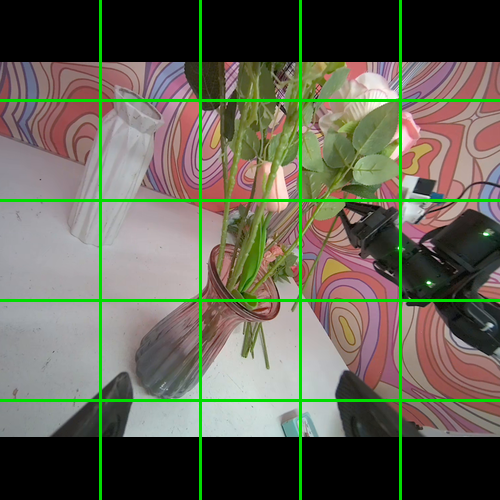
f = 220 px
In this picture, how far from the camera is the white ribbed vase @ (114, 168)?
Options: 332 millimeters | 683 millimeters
332 millimeters
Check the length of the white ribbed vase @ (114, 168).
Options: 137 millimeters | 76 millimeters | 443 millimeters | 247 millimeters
247 millimeters
